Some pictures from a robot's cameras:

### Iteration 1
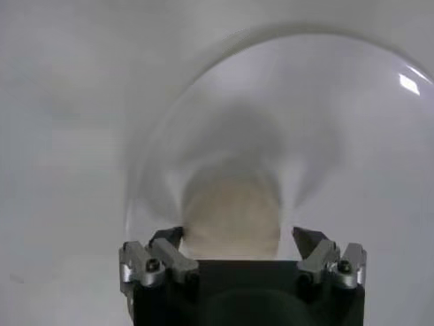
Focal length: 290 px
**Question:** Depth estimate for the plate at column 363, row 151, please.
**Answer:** about 26.0cm

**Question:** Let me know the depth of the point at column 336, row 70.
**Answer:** about 24.3cm

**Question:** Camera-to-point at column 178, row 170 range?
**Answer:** about 23.5cm


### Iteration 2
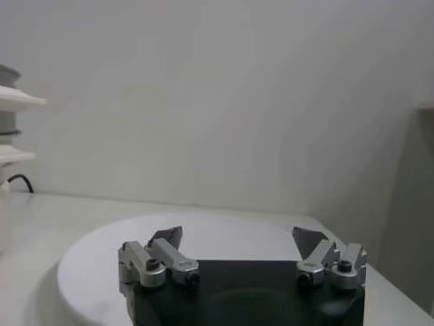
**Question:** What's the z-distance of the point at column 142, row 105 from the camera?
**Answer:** about 63.2cm

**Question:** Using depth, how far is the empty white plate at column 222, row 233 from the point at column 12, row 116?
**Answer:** about 32.0cm

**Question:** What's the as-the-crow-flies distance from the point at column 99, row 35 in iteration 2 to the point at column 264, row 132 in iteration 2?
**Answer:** about 40.1cm

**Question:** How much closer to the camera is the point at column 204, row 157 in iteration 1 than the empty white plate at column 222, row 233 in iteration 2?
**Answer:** 22.8cm

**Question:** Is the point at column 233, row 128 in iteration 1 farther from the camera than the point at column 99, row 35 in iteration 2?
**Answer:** no

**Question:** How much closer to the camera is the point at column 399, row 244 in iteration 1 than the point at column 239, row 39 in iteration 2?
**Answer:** 36.0cm

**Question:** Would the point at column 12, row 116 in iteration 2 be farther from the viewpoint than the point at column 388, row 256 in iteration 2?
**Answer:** no

